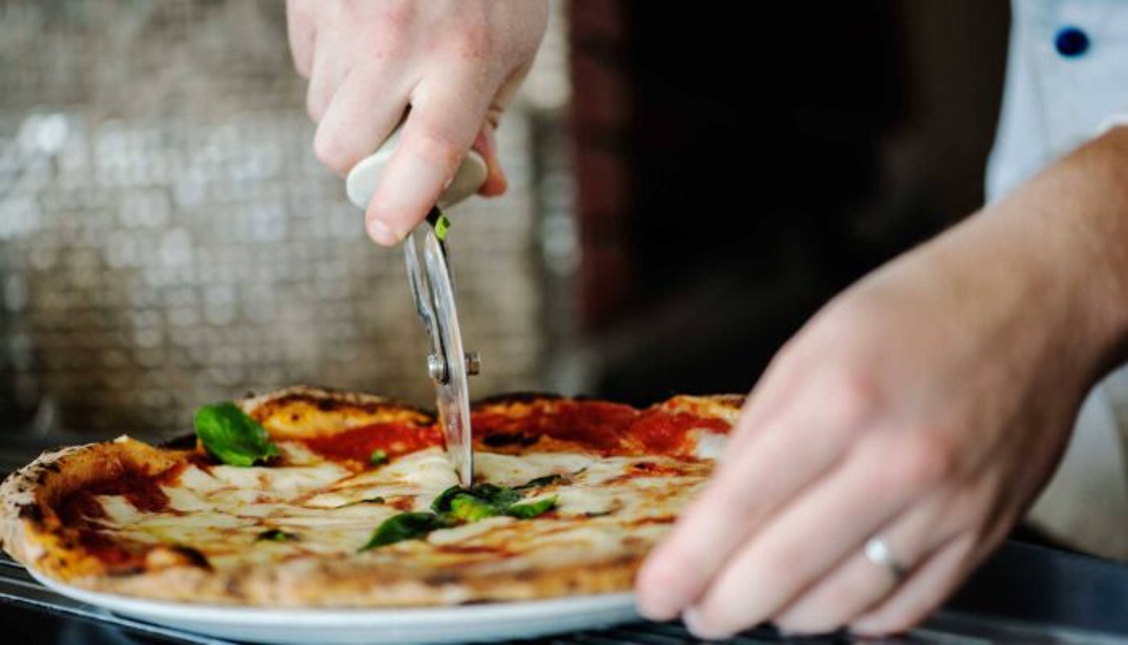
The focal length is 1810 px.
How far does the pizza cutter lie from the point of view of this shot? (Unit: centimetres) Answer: 82.0 centimeters
